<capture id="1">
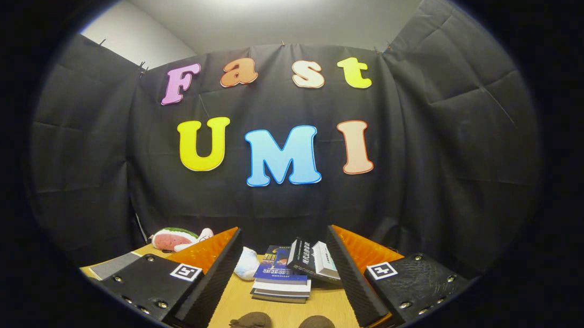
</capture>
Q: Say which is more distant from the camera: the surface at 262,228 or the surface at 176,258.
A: The surface at 262,228.
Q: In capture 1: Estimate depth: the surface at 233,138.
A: About 87.9 cm.
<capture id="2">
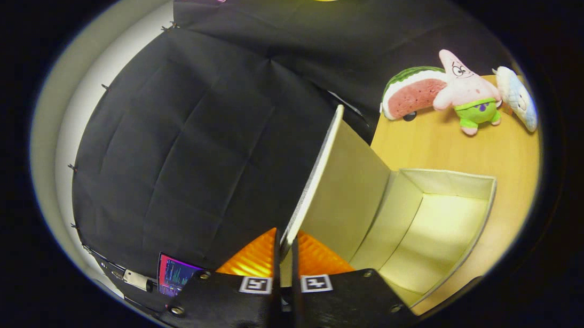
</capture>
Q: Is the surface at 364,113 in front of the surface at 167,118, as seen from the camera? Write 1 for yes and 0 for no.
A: 0
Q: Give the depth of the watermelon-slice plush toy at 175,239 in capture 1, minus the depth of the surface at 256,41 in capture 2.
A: -11.2 cm.
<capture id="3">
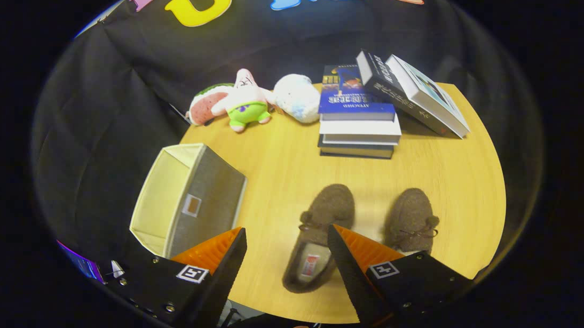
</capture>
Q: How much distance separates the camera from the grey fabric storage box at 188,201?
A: About 25.1 cm.
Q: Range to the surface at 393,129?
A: About 30.3 cm.
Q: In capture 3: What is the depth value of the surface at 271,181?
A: About 41.7 cm.
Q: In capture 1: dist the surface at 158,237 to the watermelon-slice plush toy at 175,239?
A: About 10.7 cm.
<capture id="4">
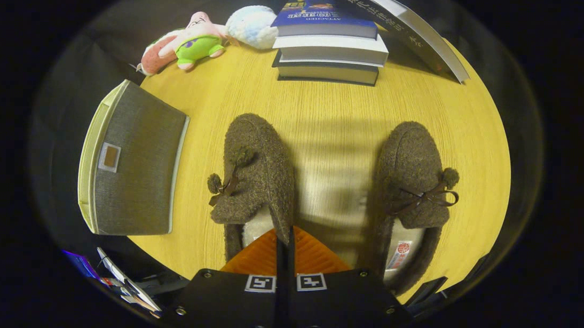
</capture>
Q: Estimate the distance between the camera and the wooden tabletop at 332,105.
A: About 25.2 cm.
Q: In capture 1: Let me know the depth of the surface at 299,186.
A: About 83.9 cm.
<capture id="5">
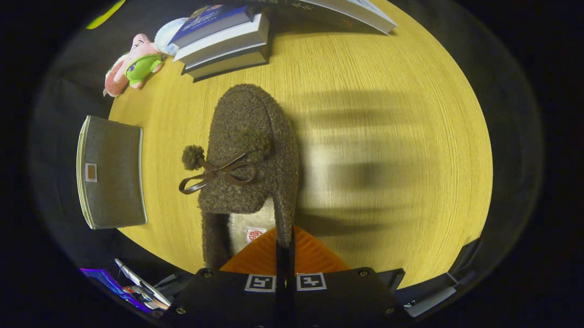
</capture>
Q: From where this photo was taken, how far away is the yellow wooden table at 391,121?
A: About 19.6 cm.
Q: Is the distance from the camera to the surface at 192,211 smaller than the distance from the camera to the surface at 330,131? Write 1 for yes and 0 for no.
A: 0
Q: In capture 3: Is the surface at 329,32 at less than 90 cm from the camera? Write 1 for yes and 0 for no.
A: 1
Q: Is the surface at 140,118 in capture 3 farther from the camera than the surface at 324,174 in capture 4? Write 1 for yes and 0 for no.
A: 1
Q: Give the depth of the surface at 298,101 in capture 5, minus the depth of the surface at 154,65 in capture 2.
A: -41.1 cm.
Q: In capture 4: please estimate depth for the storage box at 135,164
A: About 18.7 cm.
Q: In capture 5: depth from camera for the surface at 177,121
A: About 28.2 cm.
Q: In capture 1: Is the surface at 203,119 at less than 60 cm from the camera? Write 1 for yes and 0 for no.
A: 0
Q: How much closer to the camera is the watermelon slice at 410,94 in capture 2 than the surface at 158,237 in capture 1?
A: 18.9 cm.
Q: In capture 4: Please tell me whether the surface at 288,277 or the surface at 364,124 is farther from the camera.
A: The surface at 364,124.
